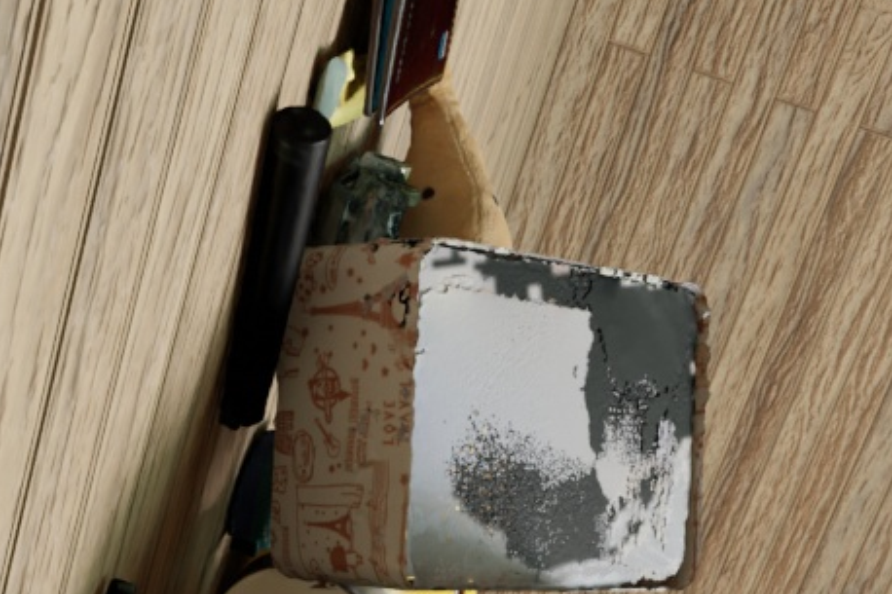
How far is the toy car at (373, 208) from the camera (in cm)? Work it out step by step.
Edges: (323, 200), (420, 200)
True span across the line of sight ≈ 4.1 cm
Span in the image = 420 − 323 = 97 px
Focal length ≈ 1790 px
Depth = focal length × true span ÷ span in the image = 1790 × 4.1 ÷ 97 = 75.7 cm
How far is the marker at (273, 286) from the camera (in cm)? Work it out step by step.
Edges: (302, 106), (243, 427)
True span across the line of sight ≈ 11.2 cm
Span in the image = √((302 − 243)² + (427 − 106)²) = 326 px
Depth = focal length × true span ÷ span in the image = 1790 × 11.2 ÷ 326 = 61.5 cm
